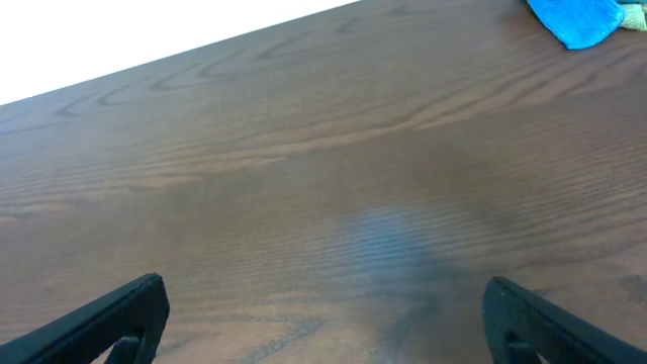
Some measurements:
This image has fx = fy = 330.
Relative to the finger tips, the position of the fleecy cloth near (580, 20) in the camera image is higher.
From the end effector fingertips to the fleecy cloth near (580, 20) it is 17.4 inches.
